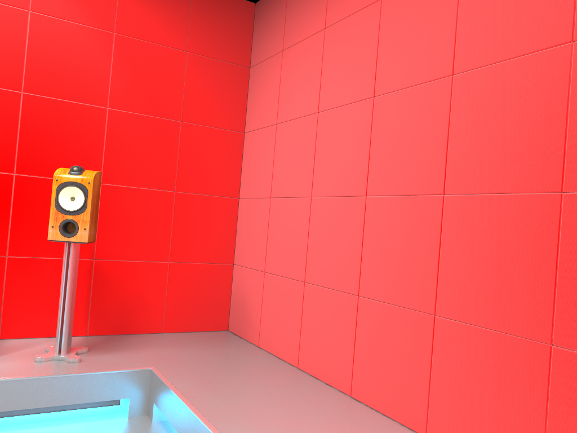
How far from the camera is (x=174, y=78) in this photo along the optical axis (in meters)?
3.51

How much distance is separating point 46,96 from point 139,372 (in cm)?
178

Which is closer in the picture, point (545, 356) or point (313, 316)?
point (545, 356)

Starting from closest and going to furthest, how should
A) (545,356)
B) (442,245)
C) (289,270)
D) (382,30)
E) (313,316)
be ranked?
(545,356) → (442,245) → (382,30) → (313,316) → (289,270)

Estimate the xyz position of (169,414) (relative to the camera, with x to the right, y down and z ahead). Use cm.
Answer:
(-57, 94, 237)

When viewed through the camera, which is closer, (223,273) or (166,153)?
(166,153)

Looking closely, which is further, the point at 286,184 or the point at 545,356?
the point at 286,184

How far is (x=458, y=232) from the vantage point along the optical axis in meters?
1.99

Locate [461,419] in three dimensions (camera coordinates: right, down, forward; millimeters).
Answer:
(660, 774, 1903)

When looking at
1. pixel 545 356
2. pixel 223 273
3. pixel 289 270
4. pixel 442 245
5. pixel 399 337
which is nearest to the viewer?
pixel 545 356

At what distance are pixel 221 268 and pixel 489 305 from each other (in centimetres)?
226

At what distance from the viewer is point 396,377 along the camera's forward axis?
87.3 inches

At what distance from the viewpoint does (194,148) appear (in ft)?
11.8

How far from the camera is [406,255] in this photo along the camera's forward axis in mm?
2225

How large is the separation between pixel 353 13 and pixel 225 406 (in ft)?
6.92

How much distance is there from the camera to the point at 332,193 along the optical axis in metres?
2.75

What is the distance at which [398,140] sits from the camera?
7.66 feet

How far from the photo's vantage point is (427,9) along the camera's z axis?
88.0 inches

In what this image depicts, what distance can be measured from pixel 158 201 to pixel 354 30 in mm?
1731

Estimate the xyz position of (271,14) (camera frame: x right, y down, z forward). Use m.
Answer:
(-0.12, -1.44, 3.57)

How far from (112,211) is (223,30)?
156 cm

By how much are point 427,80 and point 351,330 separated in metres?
1.25

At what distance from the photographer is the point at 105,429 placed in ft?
8.05
